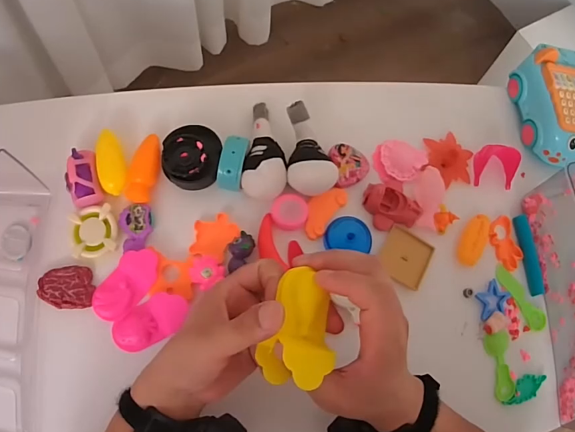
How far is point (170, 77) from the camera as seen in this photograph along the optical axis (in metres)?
1.122

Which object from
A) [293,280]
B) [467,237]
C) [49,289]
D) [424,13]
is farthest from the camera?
[424,13]

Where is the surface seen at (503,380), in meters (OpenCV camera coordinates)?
(0.252, 0.195, 0.402)

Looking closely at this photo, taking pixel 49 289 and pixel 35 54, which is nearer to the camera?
pixel 49 289

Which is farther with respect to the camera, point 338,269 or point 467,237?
point 467,237

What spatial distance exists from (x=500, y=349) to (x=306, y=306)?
0.939 feet

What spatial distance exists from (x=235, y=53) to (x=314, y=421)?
1.178 metres

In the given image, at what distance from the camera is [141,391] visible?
303mm

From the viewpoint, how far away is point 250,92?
48.7 centimetres

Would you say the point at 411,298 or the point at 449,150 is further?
the point at 449,150

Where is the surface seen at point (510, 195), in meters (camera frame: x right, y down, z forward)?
(0.289, -0.020, 0.475)

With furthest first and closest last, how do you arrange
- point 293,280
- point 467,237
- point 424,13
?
point 424,13 > point 467,237 > point 293,280

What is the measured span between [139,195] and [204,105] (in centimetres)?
13.6

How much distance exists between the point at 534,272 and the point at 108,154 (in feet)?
1.704

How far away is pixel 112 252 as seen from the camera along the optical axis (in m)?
0.398

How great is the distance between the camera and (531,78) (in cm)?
46.2

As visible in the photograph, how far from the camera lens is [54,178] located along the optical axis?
0.409 meters

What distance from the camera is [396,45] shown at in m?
1.336

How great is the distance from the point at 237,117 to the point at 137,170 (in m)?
0.127

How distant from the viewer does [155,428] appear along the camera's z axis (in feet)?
0.957

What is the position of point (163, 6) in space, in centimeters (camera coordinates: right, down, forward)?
(-24.2, -41.4, 71.4)

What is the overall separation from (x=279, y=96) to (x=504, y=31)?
142.9cm

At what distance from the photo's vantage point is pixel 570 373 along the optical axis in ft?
1.328
